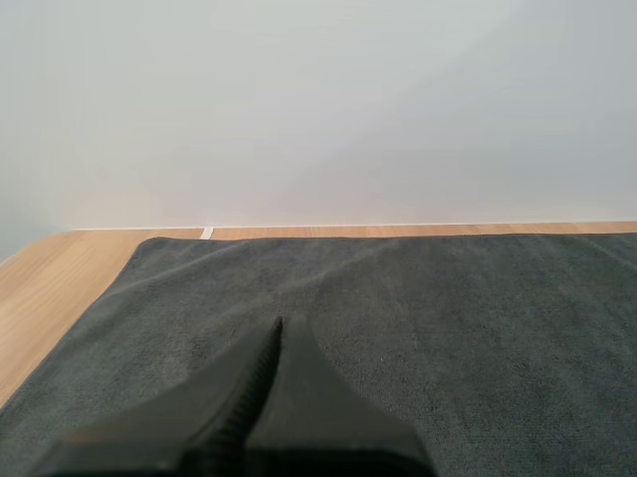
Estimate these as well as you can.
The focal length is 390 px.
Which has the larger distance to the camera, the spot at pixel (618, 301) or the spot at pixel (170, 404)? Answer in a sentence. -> Comparing how far the spot at pixel (618, 301) and the spot at pixel (170, 404) are from the camera, the farther is the spot at pixel (618, 301).
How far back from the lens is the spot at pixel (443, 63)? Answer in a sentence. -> From the lens, the spot at pixel (443, 63) is about 403 mm away.
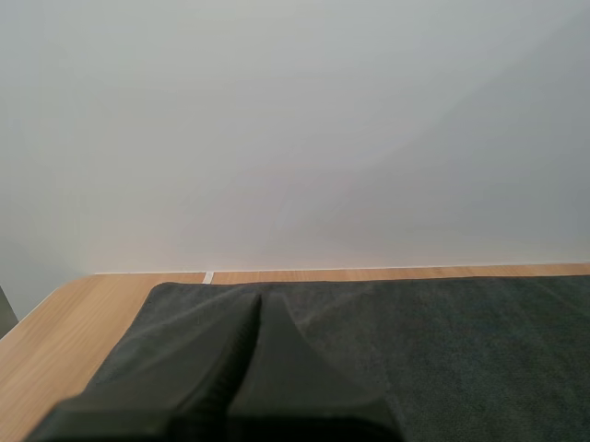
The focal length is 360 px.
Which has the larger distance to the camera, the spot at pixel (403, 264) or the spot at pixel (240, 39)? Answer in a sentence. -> Comparing how far the spot at pixel (403, 264) and the spot at pixel (240, 39) are from the camera, the farther is the spot at pixel (403, 264).
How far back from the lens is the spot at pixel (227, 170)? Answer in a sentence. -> From the lens, the spot at pixel (227, 170) is about 471 mm away.
